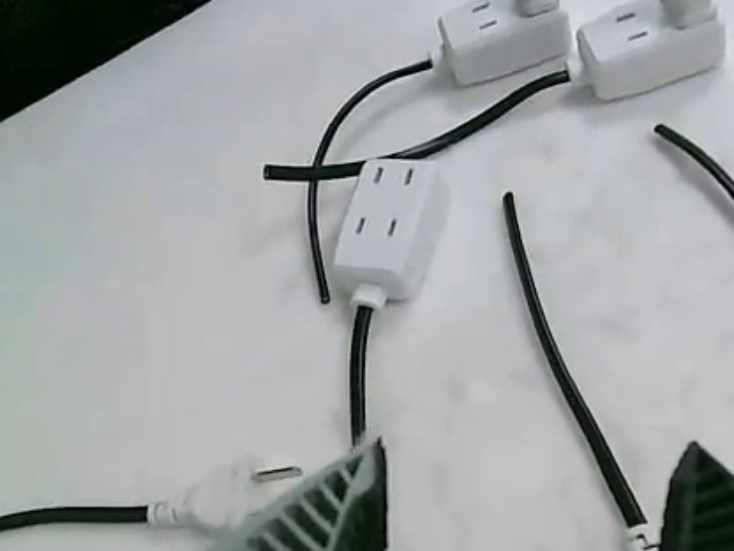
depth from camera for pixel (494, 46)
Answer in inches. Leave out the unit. 12.8
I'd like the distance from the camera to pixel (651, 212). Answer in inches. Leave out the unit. 10.5
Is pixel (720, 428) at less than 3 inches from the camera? no
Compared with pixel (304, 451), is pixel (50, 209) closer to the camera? no
